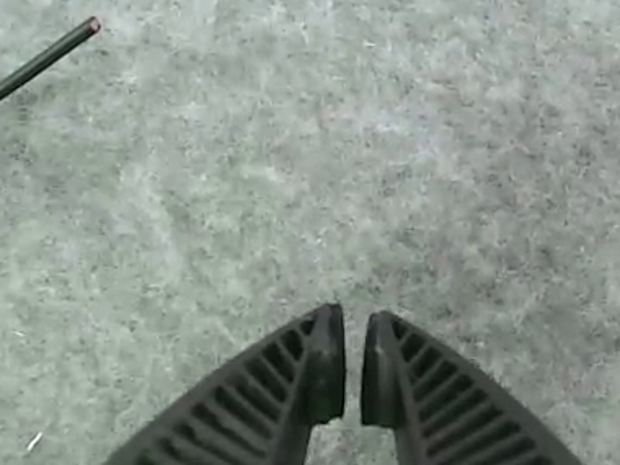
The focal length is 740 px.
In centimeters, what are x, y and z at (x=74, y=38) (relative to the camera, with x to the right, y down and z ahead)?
(-5.2, -4.4, 17.1)

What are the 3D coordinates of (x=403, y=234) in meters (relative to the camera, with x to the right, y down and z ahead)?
(0.025, 0.000, 0.194)

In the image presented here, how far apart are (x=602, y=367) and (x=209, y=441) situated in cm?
12.6

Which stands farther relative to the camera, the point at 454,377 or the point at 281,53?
the point at 281,53

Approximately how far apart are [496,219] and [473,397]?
9.8cm

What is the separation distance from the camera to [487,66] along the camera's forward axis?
0.686 feet

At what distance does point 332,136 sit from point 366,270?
0.038 metres

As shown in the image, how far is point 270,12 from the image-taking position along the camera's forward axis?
209mm

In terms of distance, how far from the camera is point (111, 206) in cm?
19.2

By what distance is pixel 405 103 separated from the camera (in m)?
0.204

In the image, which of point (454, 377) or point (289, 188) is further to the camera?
point (289, 188)

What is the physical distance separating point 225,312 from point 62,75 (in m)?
0.076

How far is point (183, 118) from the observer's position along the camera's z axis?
0.654ft

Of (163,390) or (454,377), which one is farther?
(163,390)

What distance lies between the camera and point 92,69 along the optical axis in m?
0.202

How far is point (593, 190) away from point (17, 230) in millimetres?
151

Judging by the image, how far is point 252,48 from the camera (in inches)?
8.11

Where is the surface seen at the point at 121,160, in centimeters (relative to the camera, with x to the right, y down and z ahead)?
(-4.8, -1.9, 19.5)

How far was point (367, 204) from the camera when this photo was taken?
0.196 metres

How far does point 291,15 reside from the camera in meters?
0.209

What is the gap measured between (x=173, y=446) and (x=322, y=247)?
100 millimetres
